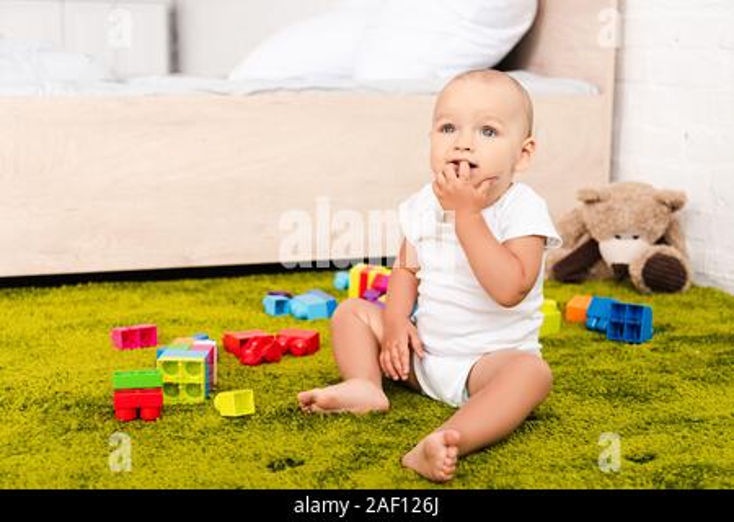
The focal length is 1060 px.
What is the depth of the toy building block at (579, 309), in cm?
159.9
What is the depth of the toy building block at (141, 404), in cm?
111.2
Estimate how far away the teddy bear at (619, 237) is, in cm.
183.7
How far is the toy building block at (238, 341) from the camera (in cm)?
139.0
